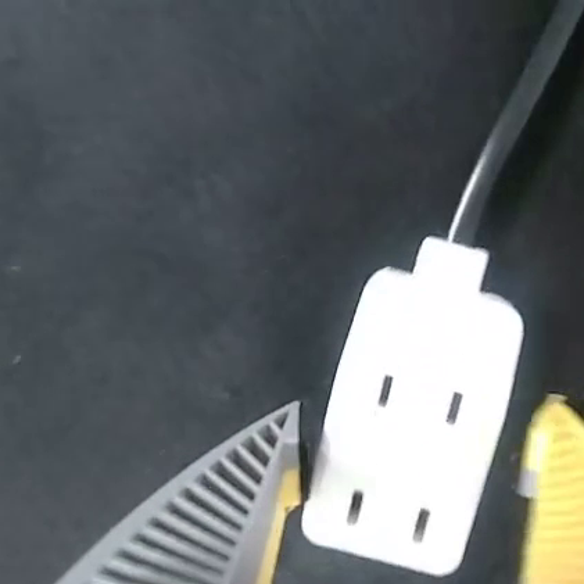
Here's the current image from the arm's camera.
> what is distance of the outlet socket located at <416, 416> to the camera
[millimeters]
around 106 mm
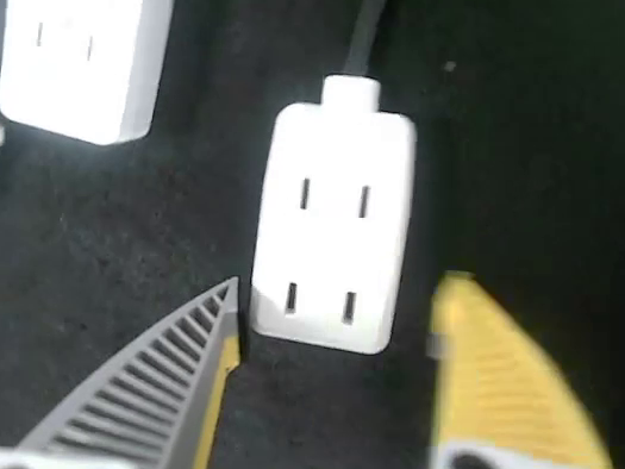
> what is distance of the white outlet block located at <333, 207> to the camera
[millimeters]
around 113 mm
